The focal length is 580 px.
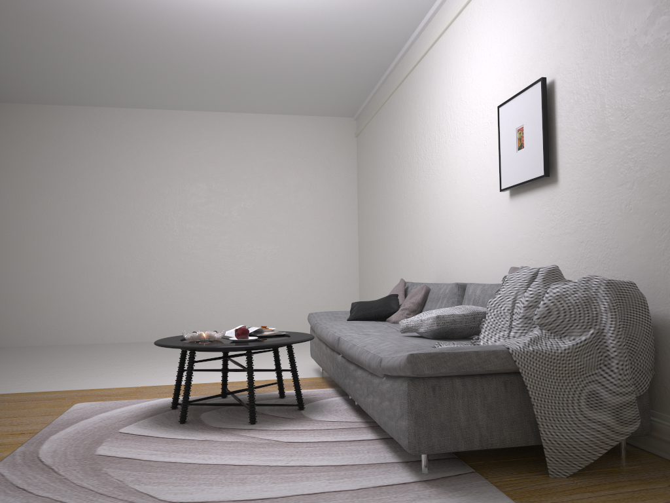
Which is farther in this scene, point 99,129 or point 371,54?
point 99,129

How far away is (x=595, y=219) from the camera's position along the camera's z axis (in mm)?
2942

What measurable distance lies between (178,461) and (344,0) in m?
4.04

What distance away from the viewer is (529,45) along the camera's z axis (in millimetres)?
3587

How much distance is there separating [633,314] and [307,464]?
59.1 inches

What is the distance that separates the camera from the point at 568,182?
318 cm

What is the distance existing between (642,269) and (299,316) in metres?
6.19

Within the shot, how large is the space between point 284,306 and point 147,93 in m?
3.38

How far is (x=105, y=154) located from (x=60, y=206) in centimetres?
92

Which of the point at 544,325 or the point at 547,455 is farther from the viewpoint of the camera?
the point at 544,325

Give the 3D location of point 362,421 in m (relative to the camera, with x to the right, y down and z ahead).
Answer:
(0.02, 0.92, 3.14)

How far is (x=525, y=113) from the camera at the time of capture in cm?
351

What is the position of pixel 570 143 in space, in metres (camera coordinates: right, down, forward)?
(1.16, -0.59, 3.16)

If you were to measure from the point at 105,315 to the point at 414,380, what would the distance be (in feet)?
21.8

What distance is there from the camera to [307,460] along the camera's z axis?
8.12 feet

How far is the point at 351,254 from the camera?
28.1 feet

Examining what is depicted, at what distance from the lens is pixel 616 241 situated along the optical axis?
2.79m

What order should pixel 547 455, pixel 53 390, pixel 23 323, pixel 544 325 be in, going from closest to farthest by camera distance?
pixel 547 455 → pixel 544 325 → pixel 53 390 → pixel 23 323

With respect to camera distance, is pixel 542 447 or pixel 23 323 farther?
pixel 23 323

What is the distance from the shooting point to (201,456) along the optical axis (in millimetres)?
2556

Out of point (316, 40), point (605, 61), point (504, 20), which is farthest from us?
point (316, 40)

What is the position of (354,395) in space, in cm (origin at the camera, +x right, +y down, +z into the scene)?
(-2, 79, 317)

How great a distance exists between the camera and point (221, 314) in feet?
26.7
